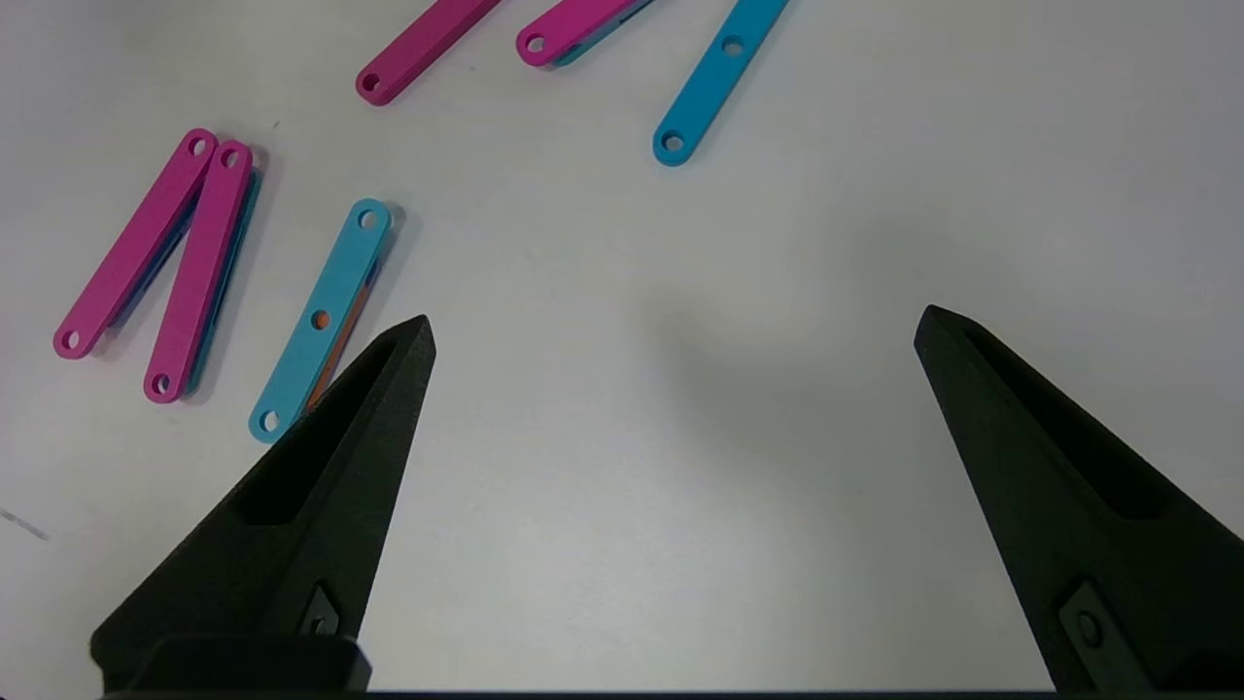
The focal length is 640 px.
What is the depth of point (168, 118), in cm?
32.5
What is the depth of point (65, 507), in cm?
30.4
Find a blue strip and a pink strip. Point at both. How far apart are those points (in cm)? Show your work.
Blue strip: at (356, 251), depth ≈ 28.5 cm
Pink strip: at (209, 236), depth ≈ 29.7 cm
Difference across the image ≈ 7.6 cm
Depth difference = 29.7 - 28.5 = 1.2 cm
Straight-line distance = √(difference across the image² + depth difference²) = √(7.6² + 1.2²) = 7.7 cm
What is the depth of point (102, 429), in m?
0.307
